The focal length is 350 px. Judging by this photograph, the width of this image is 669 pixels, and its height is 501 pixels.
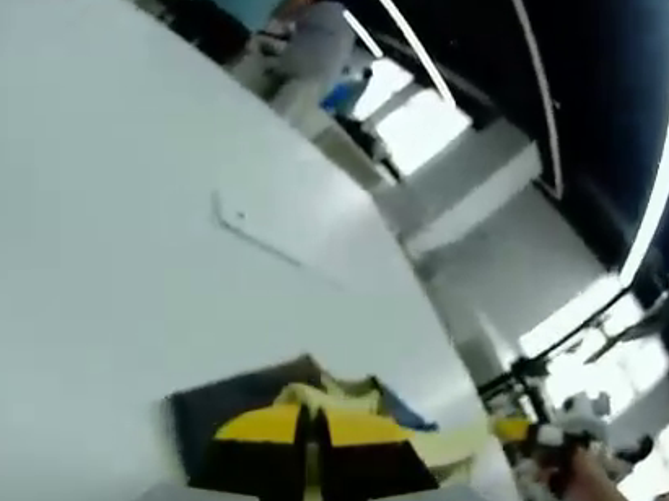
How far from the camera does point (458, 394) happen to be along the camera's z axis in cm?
60.3

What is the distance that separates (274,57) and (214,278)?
82.05 inches

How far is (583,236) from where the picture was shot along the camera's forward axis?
382.6cm

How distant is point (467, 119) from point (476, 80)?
28.28 inches

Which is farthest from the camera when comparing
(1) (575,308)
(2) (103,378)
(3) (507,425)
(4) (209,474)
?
(1) (575,308)

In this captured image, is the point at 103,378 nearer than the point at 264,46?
Yes

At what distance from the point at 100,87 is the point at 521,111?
4.607 meters

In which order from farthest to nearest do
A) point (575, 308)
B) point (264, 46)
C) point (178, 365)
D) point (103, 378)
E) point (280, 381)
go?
point (575, 308)
point (264, 46)
point (280, 381)
point (178, 365)
point (103, 378)

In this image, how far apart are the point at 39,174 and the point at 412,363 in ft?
1.668

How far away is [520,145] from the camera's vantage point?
377.1cm

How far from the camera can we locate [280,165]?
0.585 m

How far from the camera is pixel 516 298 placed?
4.030 meters

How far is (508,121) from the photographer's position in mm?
4007

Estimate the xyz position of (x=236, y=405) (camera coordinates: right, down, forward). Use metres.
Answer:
(-0.057, 0.092, 0.184)

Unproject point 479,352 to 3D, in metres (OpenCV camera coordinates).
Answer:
(0.974, 0.665, 2.091)

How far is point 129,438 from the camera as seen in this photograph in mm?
119

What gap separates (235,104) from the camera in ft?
2.000

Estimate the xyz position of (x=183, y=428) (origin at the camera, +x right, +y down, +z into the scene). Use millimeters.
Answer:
(-74, 89, 143)

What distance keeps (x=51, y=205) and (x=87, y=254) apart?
0.134ft

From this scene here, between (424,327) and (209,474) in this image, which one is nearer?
(209,474)

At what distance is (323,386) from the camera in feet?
0.853

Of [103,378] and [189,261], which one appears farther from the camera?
[189,261]

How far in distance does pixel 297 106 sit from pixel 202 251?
6.126ft
